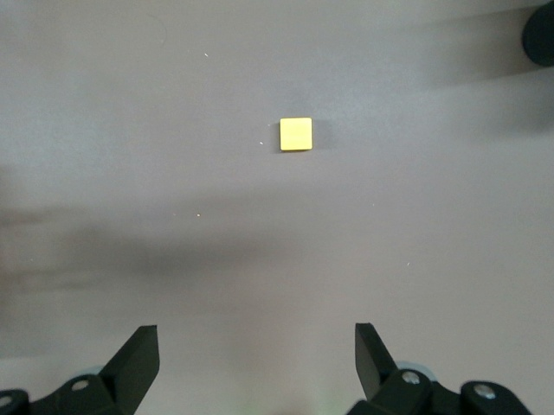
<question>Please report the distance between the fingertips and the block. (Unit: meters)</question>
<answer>roughly 0.417 m</answer>
